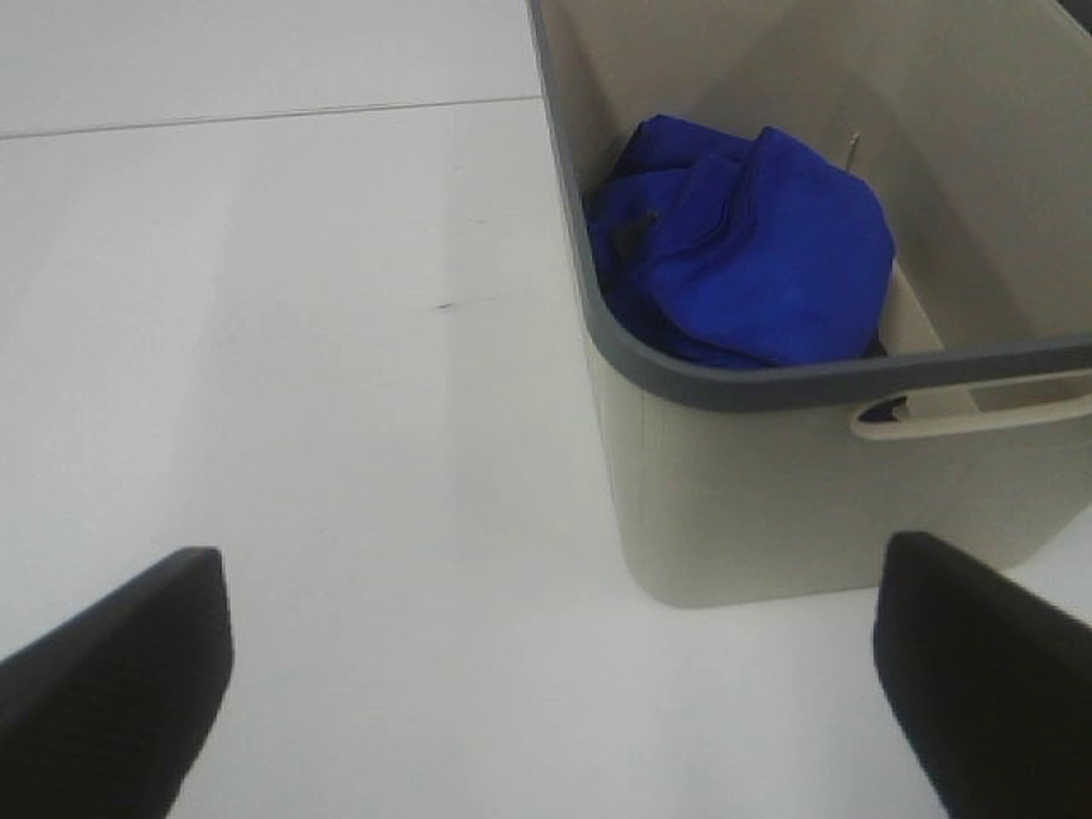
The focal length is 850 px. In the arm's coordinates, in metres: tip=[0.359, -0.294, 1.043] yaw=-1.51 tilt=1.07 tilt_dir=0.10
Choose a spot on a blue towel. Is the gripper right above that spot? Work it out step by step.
Blue towel: at (751, 239)
Spot straight below the gripper: below the picture
Gap right in the picture ≈ 0.111 m
Gap up in the picture ≈ 0.318 m
Picture right, in the arm's axes = (cos(yaw), sin(yaw)) = (cos(-1.51), sin(-1.51)) = (0.061, -0.998)
Picture up, in the arm's axes = (-sin(yaw), cos(yaw)) = (0.998, 0.061)
Move = gap right × picture right + gap up × picture up = 0.111 × (0.061, -0.998) + 0.318 × (0.998, 0.061) = (0.324, -0.091) m
New position = tip + move = (0.359, -0.294) + (0.324, -0.091) = (0.683, -0.385) m
Length of the move = √(0.324² + (-0.091)²) = 0.337 m
Lined up (within 0.02 m)? 0.337 ≥ 0.02, so no
